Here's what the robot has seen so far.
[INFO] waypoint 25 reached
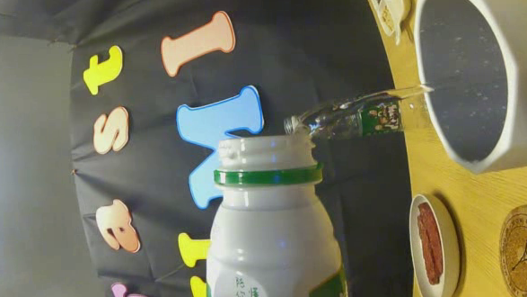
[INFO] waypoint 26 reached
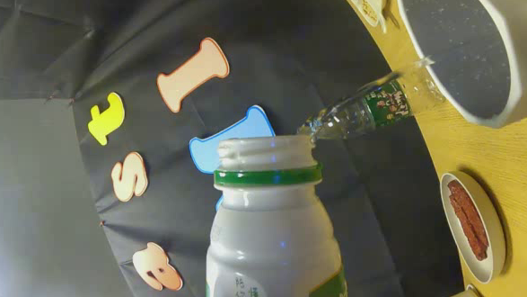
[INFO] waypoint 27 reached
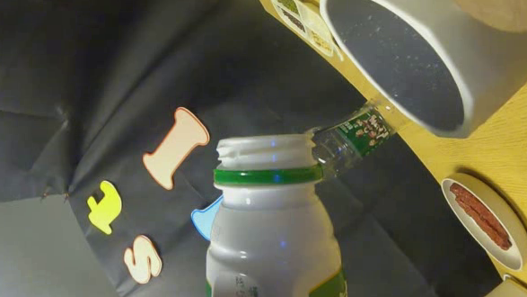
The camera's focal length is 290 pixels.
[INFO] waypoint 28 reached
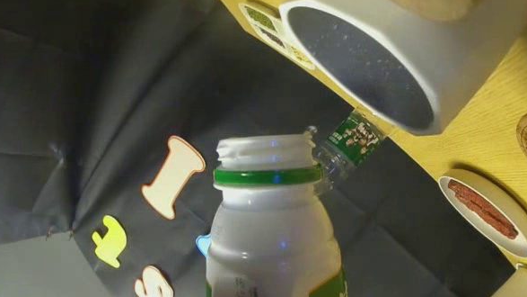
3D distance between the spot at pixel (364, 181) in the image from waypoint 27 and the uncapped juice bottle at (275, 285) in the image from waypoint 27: 65 centimeters
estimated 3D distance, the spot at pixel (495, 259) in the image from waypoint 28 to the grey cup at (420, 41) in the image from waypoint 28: 77 centimeters
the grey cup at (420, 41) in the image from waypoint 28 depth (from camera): 7 centimeters
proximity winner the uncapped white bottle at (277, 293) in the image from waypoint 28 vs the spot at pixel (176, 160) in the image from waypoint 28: The uncapped white bottle at (277, 293) in the image from waypoint 28
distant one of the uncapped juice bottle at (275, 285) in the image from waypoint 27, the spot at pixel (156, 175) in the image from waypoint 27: The spot at pixel (156, 175) in the image from waypoint 27
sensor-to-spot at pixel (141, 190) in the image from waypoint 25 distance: 90 centimeters
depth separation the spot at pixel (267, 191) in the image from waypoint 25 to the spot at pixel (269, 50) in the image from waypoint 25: 67 centimeters
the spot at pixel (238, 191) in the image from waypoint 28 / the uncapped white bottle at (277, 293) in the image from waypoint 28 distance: 4 centimeters
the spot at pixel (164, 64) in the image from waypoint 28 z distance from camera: 85 centimeters
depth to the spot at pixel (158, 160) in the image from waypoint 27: 89 centimeters
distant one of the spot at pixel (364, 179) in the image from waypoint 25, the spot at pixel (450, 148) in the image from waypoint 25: The spot at pixel (364, 179) in the image from waypoint 25
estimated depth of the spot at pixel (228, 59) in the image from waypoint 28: 84 centimeters
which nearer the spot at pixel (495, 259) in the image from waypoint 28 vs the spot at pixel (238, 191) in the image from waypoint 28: The spot at pixel (238, 191) in the image from waypoint 28
